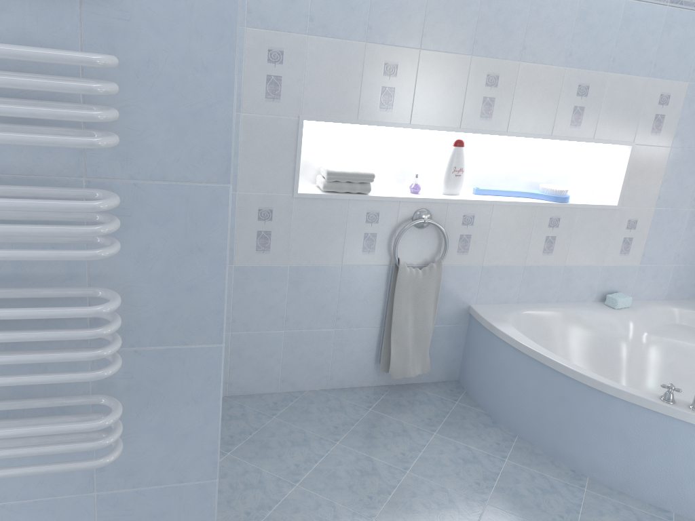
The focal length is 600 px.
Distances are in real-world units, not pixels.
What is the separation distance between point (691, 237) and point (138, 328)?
331cm

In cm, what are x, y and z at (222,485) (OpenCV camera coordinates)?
(-48, 86, 230)

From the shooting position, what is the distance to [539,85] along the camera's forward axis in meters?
2.85

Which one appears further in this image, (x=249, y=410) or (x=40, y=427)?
(x=249, y=410)

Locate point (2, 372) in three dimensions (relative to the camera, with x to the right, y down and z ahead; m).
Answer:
(-0.64, 0.21, 1.12)

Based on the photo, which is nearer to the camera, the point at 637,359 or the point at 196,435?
the point at 196,435

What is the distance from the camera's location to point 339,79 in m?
2.56

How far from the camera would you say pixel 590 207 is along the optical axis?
3167 mm

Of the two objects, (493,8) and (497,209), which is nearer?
(493,8)

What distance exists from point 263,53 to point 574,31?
1473 mm

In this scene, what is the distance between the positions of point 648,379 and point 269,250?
2.14m

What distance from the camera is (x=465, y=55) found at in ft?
8.83

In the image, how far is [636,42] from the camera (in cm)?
293

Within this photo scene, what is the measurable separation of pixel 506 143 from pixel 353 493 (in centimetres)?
188

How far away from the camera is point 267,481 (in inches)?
92.2

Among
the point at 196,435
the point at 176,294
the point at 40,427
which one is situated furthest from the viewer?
the point at 196,435

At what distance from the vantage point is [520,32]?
274 cm

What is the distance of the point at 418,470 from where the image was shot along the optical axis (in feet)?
8.23

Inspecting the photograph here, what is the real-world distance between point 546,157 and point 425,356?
124 cm

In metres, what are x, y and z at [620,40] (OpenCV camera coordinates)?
(1.32, -1.06, 2.90)

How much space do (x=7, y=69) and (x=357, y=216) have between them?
1.92 meters

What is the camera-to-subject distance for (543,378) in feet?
8.80

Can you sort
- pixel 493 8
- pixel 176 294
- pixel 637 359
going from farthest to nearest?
pixel 637 359, pixel 493 8, pixel 176 294
